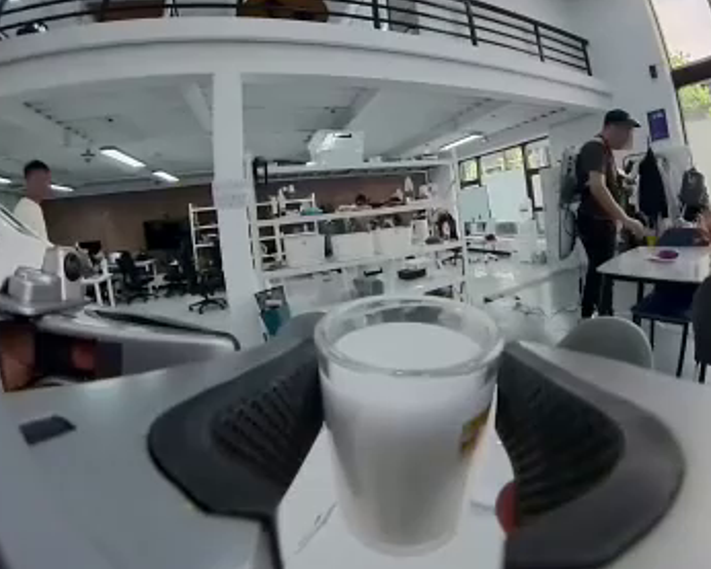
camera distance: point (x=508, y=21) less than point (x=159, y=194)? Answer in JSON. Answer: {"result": true}
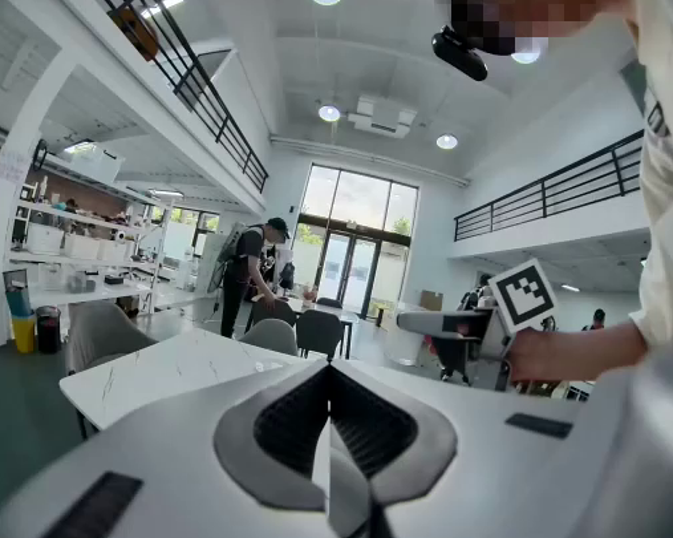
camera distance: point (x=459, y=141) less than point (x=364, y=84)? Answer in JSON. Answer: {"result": false}
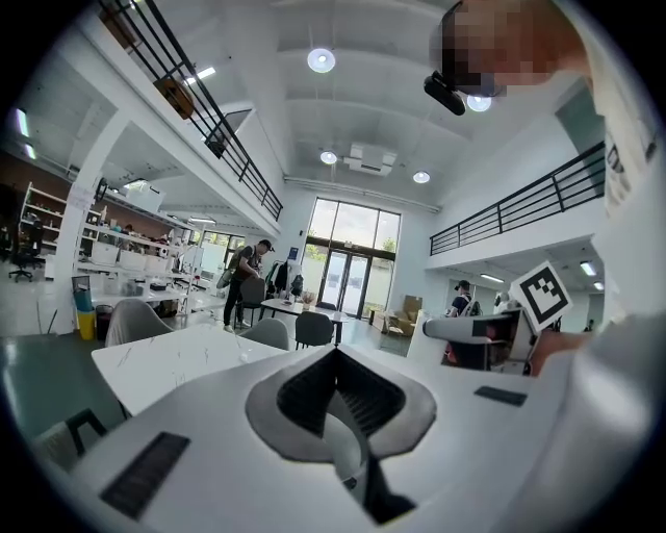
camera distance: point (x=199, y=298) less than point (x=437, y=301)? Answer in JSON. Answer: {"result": true}
